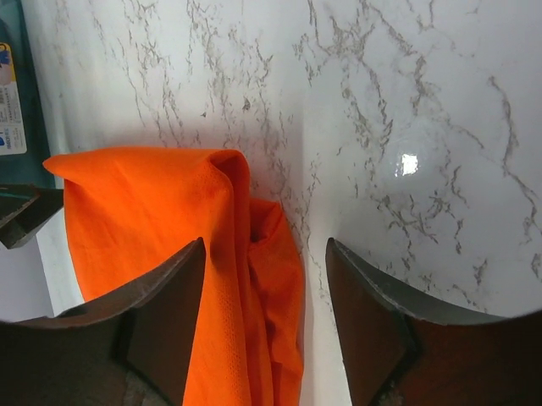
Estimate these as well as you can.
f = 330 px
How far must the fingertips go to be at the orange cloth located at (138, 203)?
11.2 cm
